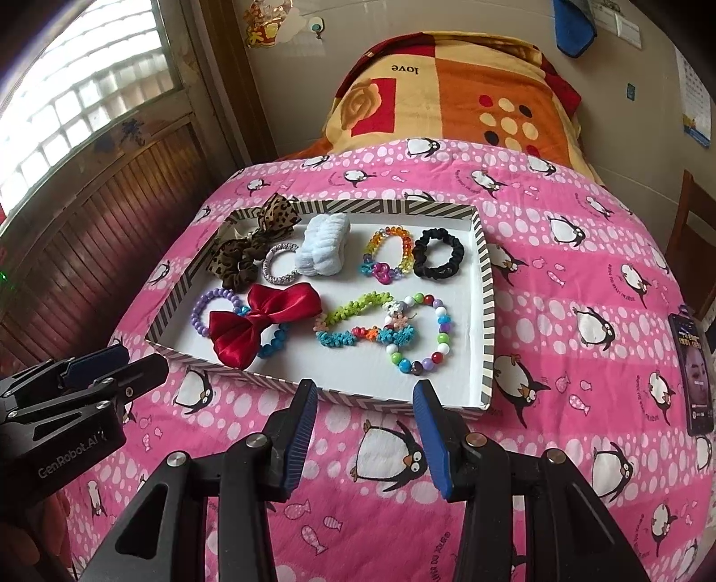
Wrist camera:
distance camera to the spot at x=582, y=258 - 24.3 centimeters.
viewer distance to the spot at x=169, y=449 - 19.3 centimeters.
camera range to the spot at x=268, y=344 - 23.5 centimeters.
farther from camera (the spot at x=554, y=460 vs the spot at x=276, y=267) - The spot at x=276, y=267.
